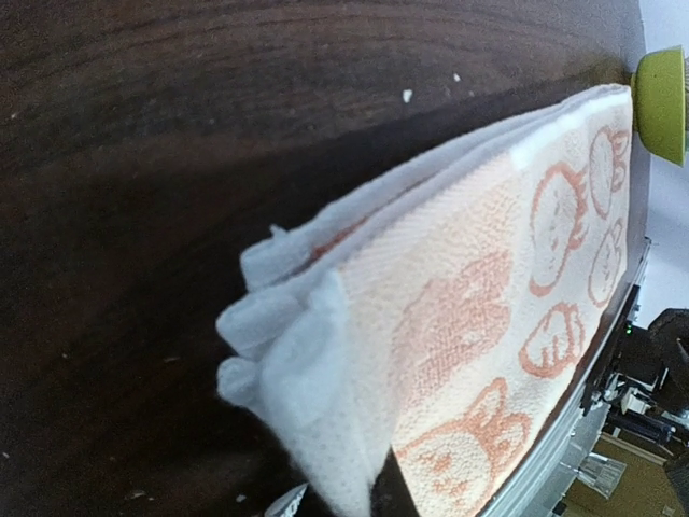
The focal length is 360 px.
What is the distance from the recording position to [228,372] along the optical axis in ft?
0.221

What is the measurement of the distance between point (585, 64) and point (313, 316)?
0.201 metres

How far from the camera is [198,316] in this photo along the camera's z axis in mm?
63

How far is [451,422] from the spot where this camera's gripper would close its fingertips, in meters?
0.034

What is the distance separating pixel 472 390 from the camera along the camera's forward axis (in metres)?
0.110

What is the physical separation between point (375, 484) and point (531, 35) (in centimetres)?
15.8

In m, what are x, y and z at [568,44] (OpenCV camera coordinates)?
(0.106, -0.110, 0.133)

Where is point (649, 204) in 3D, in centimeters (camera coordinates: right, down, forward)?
(44.0, -9.7, 41.0)

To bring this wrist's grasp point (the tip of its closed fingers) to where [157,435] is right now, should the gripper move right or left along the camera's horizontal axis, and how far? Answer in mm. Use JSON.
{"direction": "left", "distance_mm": 41}

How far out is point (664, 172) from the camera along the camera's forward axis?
1.199 ft

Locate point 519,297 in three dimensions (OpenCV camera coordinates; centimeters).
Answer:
(5.7, 1.0, 11.5)

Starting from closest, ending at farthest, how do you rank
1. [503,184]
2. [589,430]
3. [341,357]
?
[341,357] → [503,184] → [589,430]

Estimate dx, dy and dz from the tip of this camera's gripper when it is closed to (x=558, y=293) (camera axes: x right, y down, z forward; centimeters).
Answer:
(8.9, -4.2, 5.0)

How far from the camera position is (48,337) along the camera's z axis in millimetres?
45

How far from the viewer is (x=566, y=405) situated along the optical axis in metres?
0.280

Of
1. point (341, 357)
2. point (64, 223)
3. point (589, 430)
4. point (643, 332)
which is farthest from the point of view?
point (589, 430)

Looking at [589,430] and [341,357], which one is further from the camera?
[589,430]

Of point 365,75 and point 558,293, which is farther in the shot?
point 558,293

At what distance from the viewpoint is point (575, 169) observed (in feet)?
0.416

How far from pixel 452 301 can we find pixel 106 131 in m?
0.083

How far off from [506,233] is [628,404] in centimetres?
90.6

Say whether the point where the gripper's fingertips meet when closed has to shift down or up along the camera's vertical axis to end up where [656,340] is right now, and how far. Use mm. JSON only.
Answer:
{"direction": "down", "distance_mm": 29}

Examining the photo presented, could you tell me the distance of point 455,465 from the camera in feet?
0.369

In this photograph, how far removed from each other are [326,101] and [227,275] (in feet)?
0.129

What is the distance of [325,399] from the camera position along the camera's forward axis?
6.2cm

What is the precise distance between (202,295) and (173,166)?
0.024 meters
